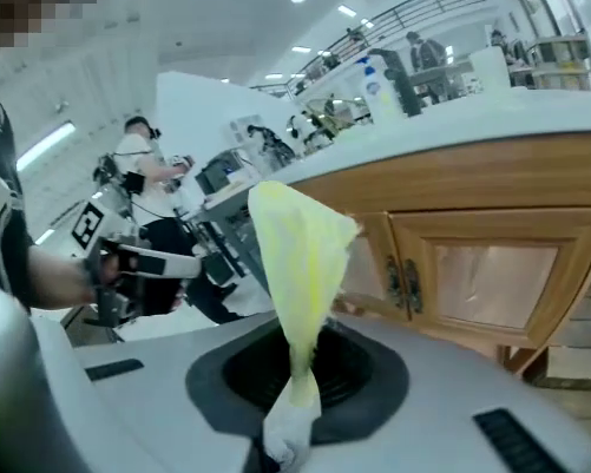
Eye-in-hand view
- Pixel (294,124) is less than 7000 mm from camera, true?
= yes
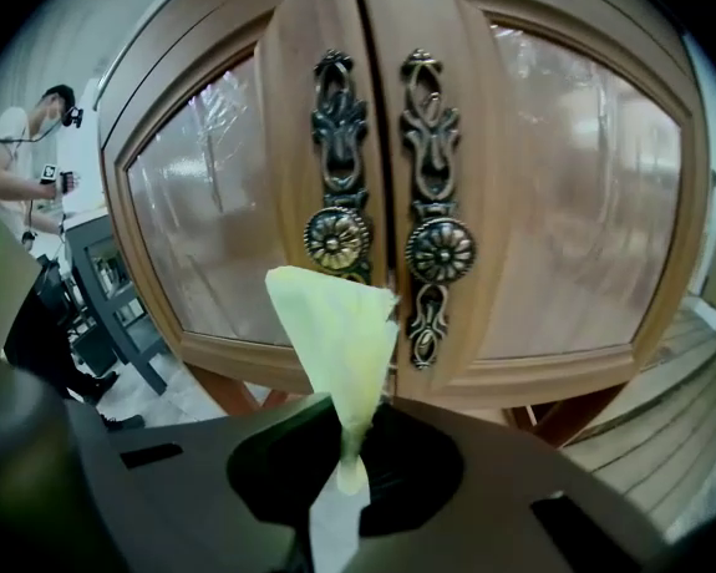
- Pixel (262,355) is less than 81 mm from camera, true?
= no
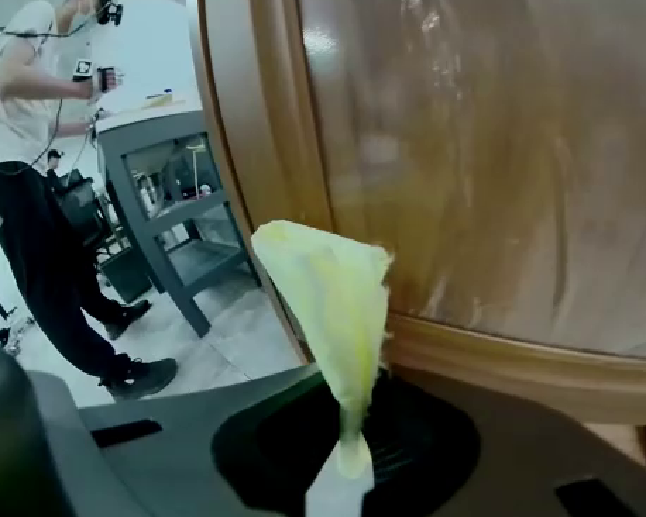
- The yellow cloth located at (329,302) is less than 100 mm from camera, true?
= yes
